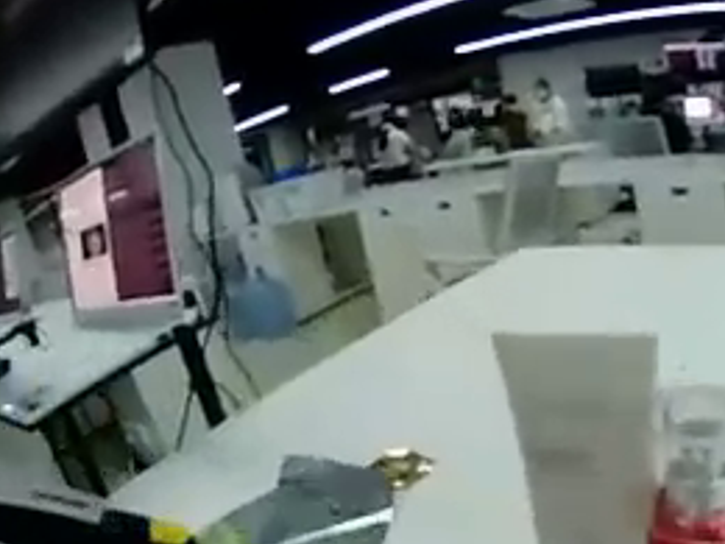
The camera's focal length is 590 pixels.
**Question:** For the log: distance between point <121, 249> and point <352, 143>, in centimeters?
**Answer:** 504 centimeters

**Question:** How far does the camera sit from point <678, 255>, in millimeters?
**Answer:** 960 millimeters

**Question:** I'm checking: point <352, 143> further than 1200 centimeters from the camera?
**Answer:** No

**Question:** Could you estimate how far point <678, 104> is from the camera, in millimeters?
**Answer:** 4197 millimeters

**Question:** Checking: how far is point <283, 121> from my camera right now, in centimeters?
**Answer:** 570 centimeters

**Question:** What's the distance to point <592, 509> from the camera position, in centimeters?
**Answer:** 19 centimeters

